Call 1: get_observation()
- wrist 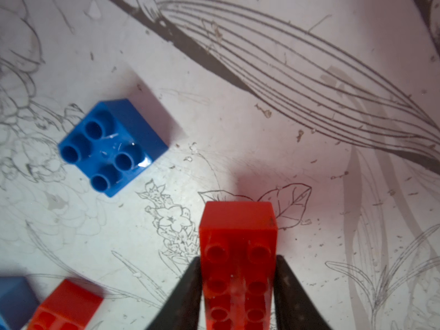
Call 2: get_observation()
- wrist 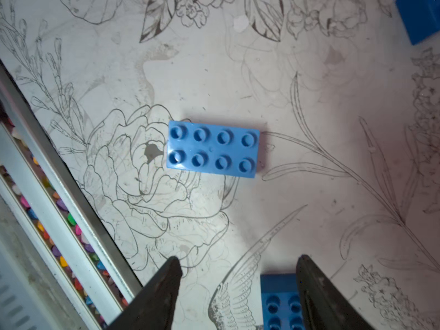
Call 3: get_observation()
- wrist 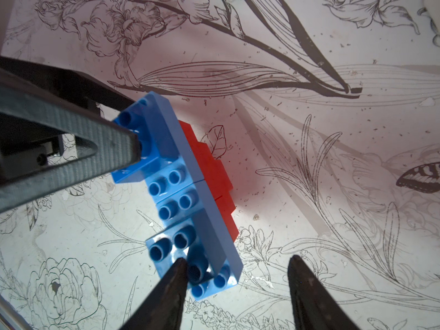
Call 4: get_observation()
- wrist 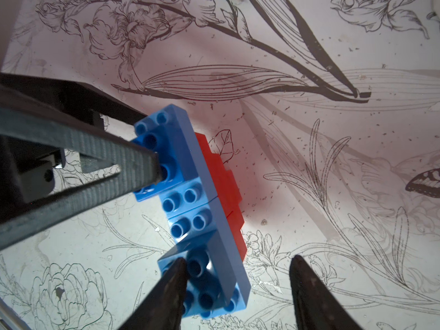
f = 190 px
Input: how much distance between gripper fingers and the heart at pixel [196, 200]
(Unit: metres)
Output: 0.041 meters
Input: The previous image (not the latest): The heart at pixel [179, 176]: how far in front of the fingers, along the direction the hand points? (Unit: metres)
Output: 0.033 meters
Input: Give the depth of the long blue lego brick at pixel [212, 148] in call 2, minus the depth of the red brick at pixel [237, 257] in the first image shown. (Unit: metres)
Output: 0.049 meters
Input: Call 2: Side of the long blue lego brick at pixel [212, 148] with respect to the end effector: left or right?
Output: left
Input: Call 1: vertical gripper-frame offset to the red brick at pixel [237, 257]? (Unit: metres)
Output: 0.019 meters up
